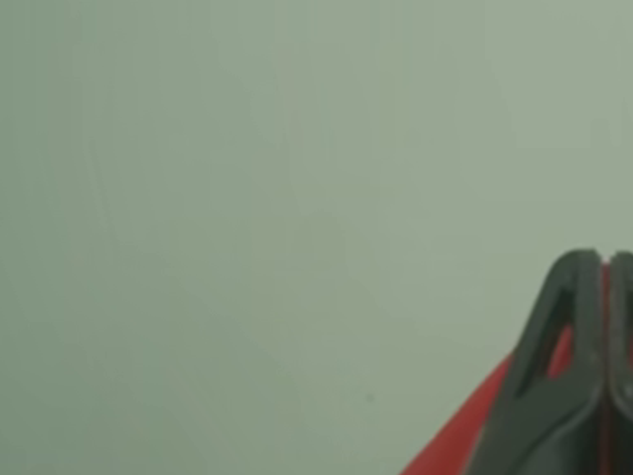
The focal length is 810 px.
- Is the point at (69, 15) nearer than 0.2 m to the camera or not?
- Nope.
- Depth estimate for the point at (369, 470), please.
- Approximately 54 cm.
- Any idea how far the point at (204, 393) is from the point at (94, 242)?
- Approximately 11 cm.
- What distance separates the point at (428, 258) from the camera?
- Approximately 50 cm.
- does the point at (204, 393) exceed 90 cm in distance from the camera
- Nope.
